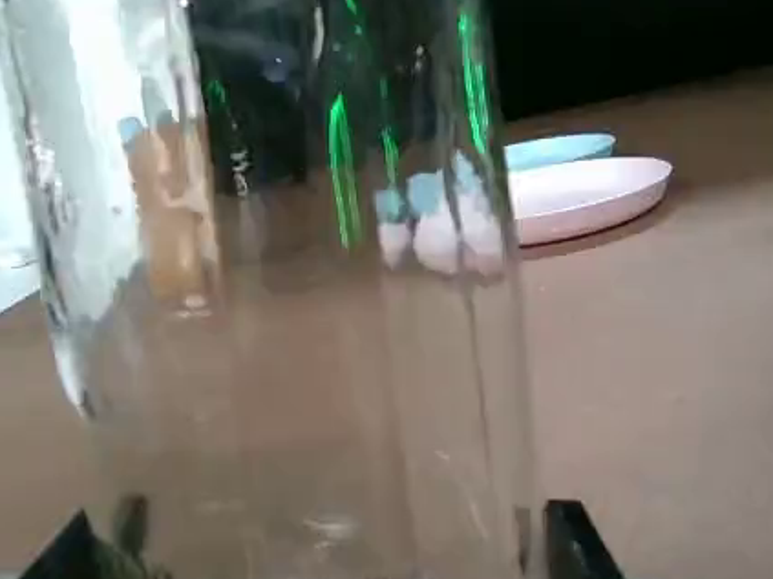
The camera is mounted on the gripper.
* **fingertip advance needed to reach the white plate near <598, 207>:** 30.2 centimetres
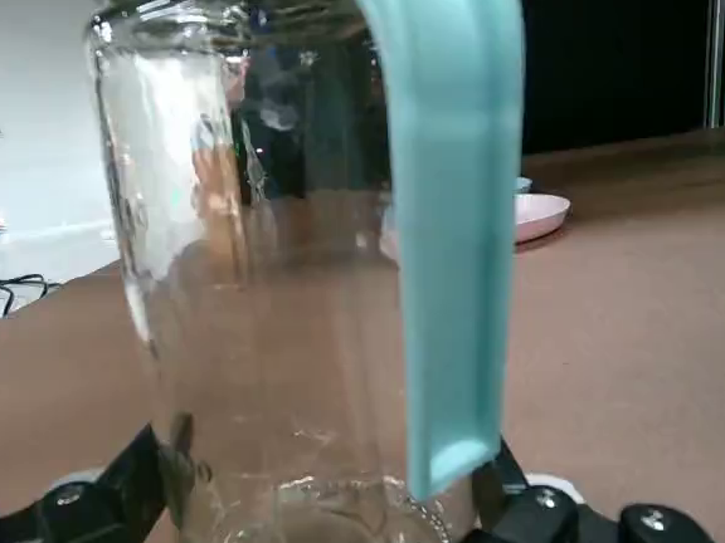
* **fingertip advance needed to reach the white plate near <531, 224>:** 30.3 centimetres
